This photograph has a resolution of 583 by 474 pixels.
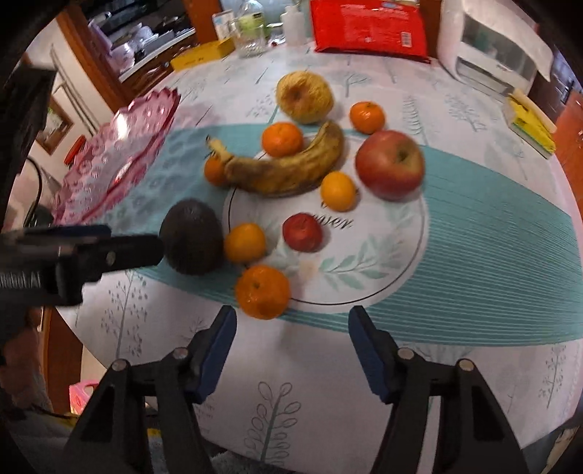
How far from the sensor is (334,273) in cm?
18.0

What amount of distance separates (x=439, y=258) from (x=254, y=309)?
0.166 m

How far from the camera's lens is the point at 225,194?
0.224 meters

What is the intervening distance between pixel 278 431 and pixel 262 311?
0.345 feet

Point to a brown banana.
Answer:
(284, 166)

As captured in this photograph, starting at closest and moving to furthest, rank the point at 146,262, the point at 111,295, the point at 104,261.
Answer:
1. the point at 104,261
2. the point at 146,262
3. the point at 111,295

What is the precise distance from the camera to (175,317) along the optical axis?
181 millimetres

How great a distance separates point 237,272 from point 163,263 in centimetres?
8.8

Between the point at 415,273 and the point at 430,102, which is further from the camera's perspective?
the point at 430,102

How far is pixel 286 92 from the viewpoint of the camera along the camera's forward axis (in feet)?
0.677

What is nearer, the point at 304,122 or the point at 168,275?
the point at 168,275

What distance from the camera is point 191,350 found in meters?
0.077

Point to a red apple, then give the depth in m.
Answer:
(389, 164), 0.158 m

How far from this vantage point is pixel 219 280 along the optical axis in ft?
0.621

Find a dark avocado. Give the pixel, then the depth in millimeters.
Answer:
[191, 240], 154 millimeters

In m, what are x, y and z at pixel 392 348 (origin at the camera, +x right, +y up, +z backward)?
(0.041, -0.040, -0.079)

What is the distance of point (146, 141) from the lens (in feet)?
0.927

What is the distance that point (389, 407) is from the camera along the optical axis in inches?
5.23

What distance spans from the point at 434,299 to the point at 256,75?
0.469 m

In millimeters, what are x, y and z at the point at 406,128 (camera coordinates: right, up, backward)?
(152, 162, -236)
